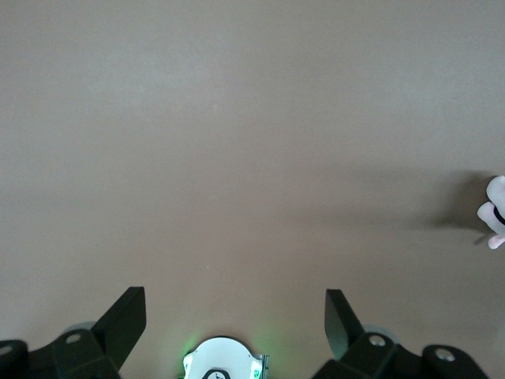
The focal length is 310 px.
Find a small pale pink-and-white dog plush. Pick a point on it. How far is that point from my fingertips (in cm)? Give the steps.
Where the fingertips would meet: pixel (235, 308), depth ≈ 16.4 cm
Small pale pink-and-white dog plush: pixel (491, 212), depth ≈ 56.4 cm
Forward = object depth - fingertip depth = 56.4 - 16.4 = 40.0 cm
Right of the fingertips ≈ 45.2 cm
Down from the fingertips ≈ -2.5 cm
Total distance = √(forward² + right² + down²) = √(40.0² + 45.2² + (-2.5)²) = 60.4 cm
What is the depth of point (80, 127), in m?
0.599
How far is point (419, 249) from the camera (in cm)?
61.6
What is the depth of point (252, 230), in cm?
62.8
